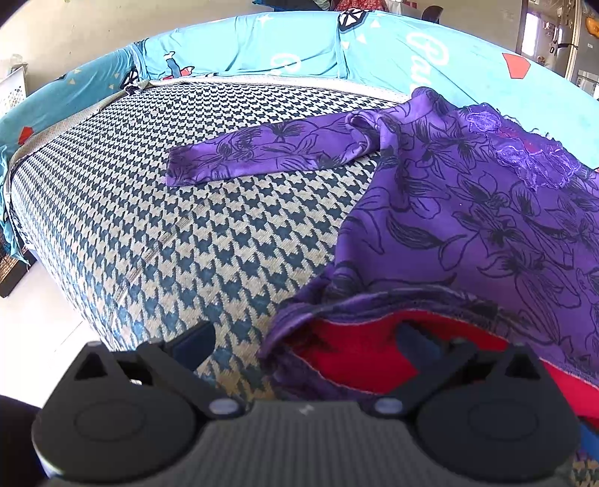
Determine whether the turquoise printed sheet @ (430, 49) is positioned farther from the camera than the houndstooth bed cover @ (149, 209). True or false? True
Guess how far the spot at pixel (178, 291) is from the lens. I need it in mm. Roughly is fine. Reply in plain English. It's about 192 millimetres away.
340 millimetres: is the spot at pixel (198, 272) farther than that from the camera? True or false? False
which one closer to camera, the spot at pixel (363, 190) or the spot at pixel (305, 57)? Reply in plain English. That would be the spot at pixel (363, 190).
